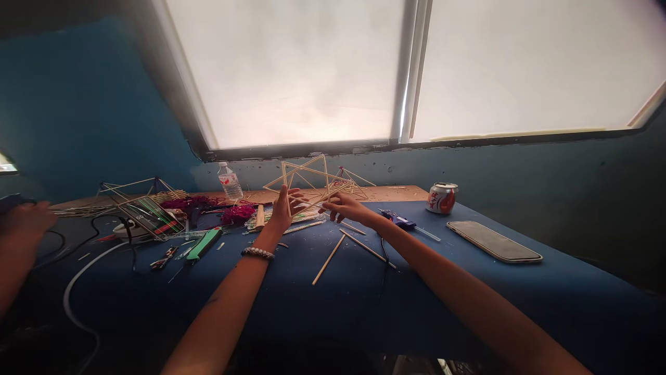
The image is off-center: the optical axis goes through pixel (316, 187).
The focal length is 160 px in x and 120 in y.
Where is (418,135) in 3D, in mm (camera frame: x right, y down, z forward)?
(463, -314, 748)

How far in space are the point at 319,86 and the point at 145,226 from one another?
866 mm

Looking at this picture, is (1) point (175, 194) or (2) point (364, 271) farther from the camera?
(1) point (175, 194)

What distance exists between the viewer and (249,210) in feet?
1.759

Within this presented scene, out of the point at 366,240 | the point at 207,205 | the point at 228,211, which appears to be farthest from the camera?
the point at 207,205

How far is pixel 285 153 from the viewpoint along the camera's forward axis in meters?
0.830

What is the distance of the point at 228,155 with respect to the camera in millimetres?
856

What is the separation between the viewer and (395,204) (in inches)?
23.45

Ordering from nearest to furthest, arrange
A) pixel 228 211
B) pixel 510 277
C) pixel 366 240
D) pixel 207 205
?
pixel 510 277 → pixel 366 240 → pixel 228 211 → pixel 207 205

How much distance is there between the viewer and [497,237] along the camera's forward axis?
36.1 cm

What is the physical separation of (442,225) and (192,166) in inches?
45.64

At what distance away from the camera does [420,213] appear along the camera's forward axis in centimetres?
51.4

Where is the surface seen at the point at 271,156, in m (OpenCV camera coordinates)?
(-0.230, -0.214, 0.847)

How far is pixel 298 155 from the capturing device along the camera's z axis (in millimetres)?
830

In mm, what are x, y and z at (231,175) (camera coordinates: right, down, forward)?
(-366, -69, 711)

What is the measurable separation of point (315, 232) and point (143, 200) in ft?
1.619

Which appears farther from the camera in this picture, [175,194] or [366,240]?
[175,194]

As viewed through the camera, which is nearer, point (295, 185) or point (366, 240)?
point (366, 240)

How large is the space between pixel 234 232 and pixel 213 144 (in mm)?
647

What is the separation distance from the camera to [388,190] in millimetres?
734

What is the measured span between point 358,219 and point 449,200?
13.13 inches

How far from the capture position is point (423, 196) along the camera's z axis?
65.6 centimetres

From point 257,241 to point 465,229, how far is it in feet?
1.602
